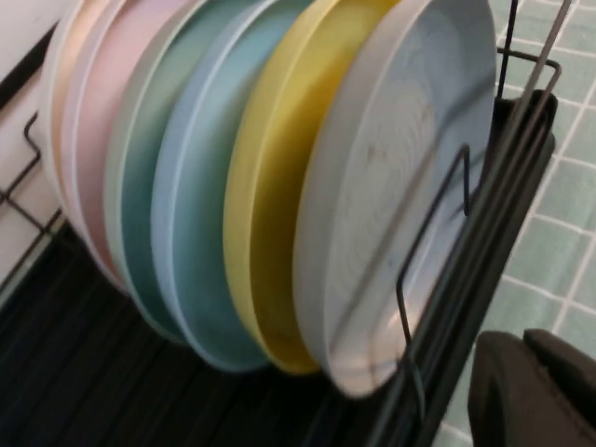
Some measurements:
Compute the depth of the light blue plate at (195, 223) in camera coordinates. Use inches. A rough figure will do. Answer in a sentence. From where the picture was taken, the light blue plate at (195, 223) is about 9 inches away.
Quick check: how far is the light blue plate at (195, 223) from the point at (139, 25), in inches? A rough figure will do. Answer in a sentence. Going straight from the light blue plate at (195, 223) to the point at (139, 25) covers 4 inches.
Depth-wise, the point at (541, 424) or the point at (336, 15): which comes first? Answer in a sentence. Of the point at (541, 424) and the point at (336, 15), the camera is closer to the point at (541, 424).
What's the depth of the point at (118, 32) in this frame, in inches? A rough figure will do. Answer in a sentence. Along the camera's viewing axis, the point at (118, 32) is 10 inches out.
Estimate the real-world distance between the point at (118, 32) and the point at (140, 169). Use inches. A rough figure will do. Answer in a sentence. The point at (140, 169) lies at a distance from the point at (118, 32) of about 3 inches.
